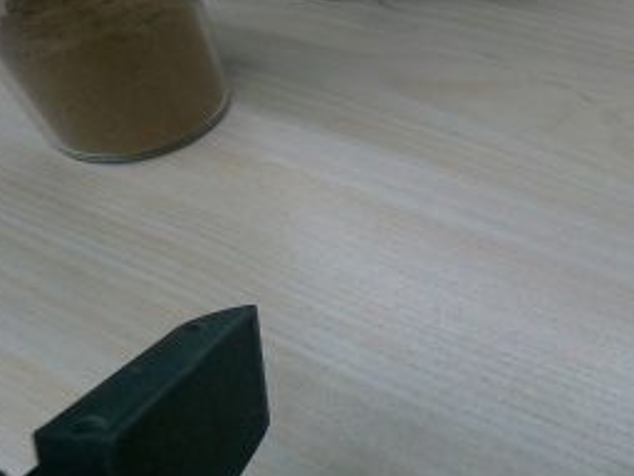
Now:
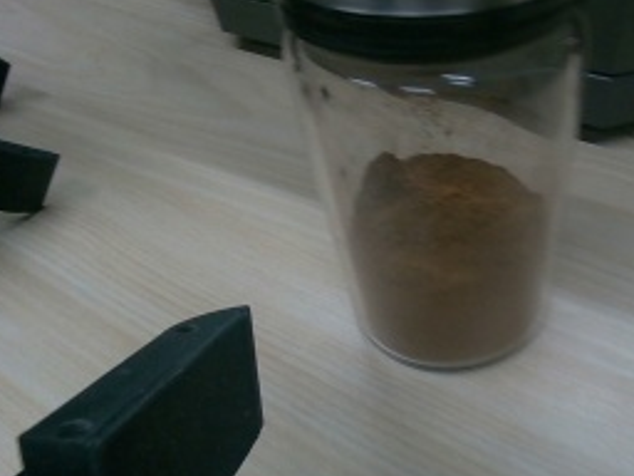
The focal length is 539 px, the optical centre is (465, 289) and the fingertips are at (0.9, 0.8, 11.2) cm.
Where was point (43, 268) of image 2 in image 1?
out of view
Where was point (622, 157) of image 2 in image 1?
[344, 8]
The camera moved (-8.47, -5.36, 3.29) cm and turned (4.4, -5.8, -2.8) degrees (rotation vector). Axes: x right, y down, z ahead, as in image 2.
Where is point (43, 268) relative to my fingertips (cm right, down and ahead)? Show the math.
Match in image 1: out of view, so can't triangulate
Estimated depth ≈ 17.6 cm
Right of the camera ≈ -14.0 cm
Down from the camera ≈ -0.7 cm
Offset = (right, down, depth) - fingertips = (-14.0, -0.7, 17.6) - (0.9, 0.8, 11.2) = (-14.9, -1.5, 6.4) cm
Between the fingers? no
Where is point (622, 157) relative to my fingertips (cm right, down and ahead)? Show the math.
Match in image 1: (344, 8)
Lens distortion: small
Corrected for the turn = (344, 8) rotated by (-4.4, 5.8, 2.8) degrees = (416, 59)
Parallax in x = 416 - 622 = -206 px
Pixels from centre = 416 - 465 = -49 px
Depth = (focal length · move right - pixels from centre · move ahead) / parallax = (539 · (-8.47) - (-49) · 3.29) / (-206) = (-4565.33 - (-161.21)) / (-206) = -4404.12 / (-206) = 21.4 cm
Right of the camera = (x - centre x) · depth / focal length = (622 - 465) · 21.4 / 539 = 6.2 cm
Down from the camera = (y - centre y) · depth / focal length = (157 - 289) · 21.4 / 539 = -5.2 cm
Offset = (right, down, depth) - fingertips = (6.2, -5.2, 21.4) - (0.9, 0.8, 11.2) = (5.3, -6.0, 10.2) cm
Between the fingers? no
